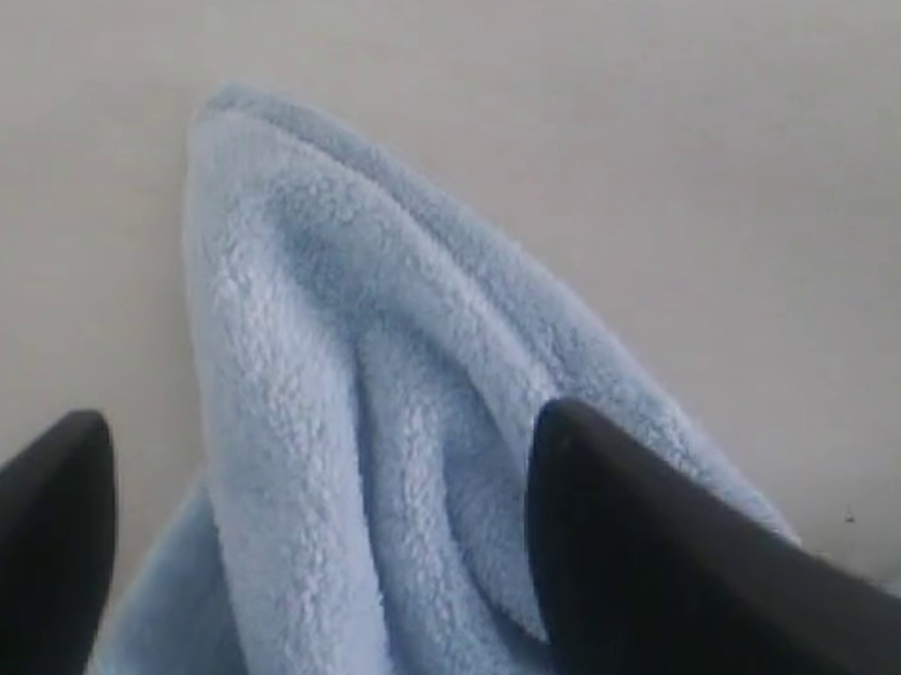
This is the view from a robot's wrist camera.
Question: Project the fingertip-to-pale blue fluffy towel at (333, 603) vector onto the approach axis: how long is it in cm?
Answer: 6.4

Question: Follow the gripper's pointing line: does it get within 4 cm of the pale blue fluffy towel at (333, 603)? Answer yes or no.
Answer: no

